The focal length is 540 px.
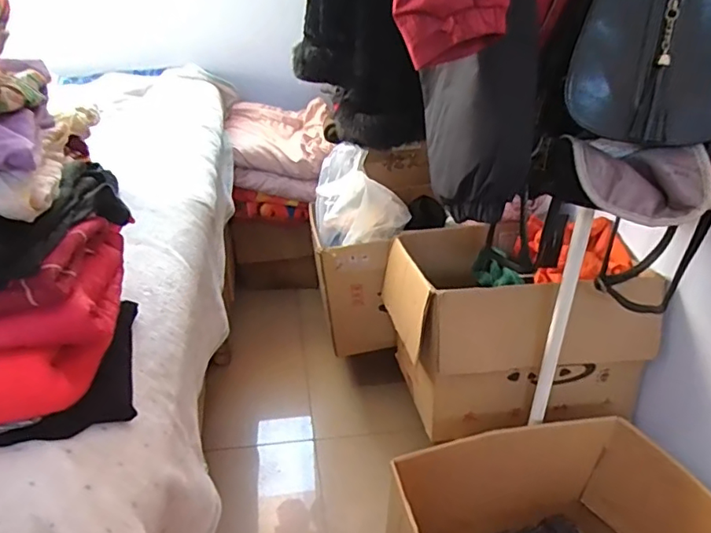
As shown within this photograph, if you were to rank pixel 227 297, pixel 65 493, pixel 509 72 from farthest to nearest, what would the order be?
pixel 227 297 > pixel 509 72 > pixel 65 493

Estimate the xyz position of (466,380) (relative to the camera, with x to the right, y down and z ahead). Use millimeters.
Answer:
(184, 191, 912)

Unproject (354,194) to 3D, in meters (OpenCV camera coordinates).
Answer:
(-0.003, -0.149, 1.120)

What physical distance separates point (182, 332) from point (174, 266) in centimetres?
11.1

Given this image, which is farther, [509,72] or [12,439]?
[509,72]

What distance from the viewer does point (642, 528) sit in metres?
0.869

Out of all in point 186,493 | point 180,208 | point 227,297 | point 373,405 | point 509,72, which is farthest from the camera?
point 227,297

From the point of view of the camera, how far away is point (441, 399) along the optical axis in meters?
0.927

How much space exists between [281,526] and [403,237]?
80.67 inches

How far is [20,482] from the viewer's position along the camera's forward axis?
0.377 meters

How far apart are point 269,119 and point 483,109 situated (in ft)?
3.701

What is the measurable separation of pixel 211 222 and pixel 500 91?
0.504 m

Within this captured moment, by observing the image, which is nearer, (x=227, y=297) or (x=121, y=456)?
(x=121, y=456)

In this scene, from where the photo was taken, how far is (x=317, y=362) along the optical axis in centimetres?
133.2

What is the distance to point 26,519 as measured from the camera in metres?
0.366

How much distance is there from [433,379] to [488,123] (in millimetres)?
471

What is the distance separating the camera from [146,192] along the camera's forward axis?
2.699ft

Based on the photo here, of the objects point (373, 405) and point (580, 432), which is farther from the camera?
point (373, 405)

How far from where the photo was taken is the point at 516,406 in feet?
3.092

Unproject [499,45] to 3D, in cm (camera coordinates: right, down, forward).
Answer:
(14.7, -22.5, 55.9)

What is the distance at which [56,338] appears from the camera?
40.0 cm

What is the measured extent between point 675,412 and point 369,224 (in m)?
0.635

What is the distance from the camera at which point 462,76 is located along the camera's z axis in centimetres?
59.9
